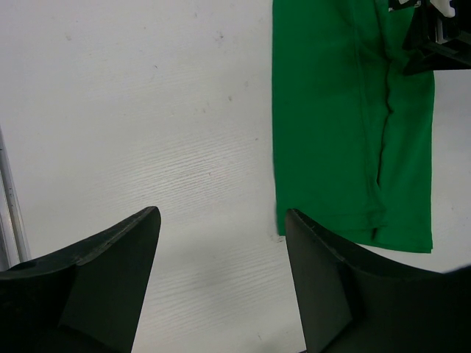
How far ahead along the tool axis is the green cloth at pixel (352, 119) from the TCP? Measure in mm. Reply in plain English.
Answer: Looking down the gripper's axis, the fingertips are behind the green cloth at pixel (352, 119) by 223 mm.
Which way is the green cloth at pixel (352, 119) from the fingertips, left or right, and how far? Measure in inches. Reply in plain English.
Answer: The left/right displacement of the green cloth at pixel (352, 119) relative to the tool tip is 6.4 in to the right.
